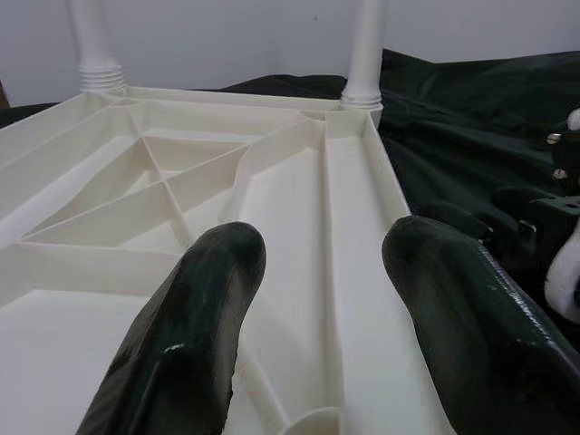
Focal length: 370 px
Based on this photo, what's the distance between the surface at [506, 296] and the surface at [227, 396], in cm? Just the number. 5.5
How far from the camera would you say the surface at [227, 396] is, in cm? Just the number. 7.4
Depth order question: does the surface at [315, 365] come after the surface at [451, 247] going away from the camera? yes
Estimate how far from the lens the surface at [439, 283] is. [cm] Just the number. 7.3
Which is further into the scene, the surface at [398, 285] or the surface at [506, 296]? surface at [398, 285]
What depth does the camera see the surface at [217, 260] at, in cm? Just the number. 7.5
